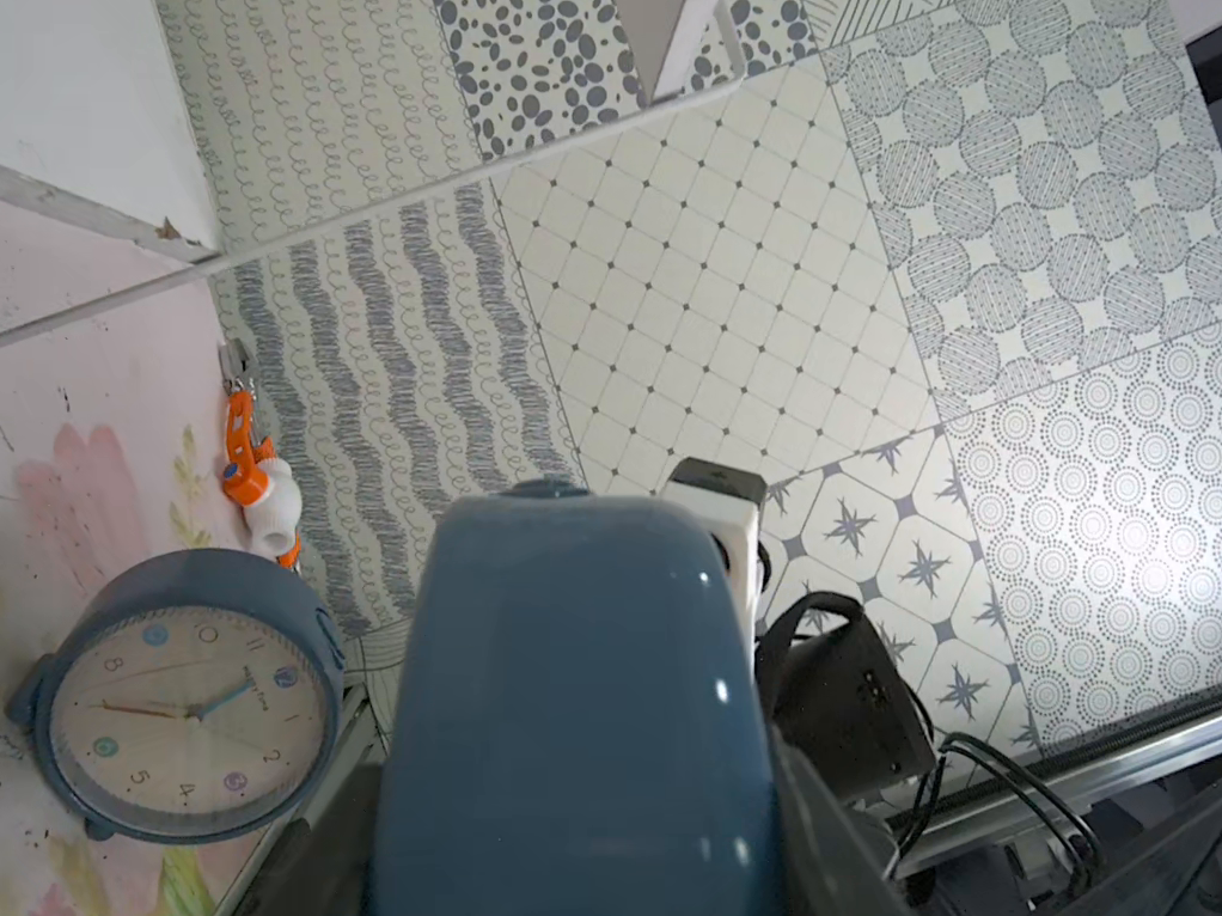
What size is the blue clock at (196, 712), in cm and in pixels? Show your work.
True size ~ 12.8 cm
Opposite edges: (117, 578), (262, 824)
Apparent size = sqrt((262 - 117)**2 + (824 - 578)**2) = 286 px
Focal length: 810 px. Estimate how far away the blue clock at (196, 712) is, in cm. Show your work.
Distance from the camera = focal length * true size / apparent size = 810 * 12.8 / 286 = 36.3 cm
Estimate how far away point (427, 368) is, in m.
0.776
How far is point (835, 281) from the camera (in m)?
0.773
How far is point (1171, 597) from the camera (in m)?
0.779
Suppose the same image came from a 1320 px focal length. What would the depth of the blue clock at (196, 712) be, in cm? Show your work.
Distance from the camera = focal length * true size / apparent size = 1320 * 12.8 / 286 = 59.1 cm
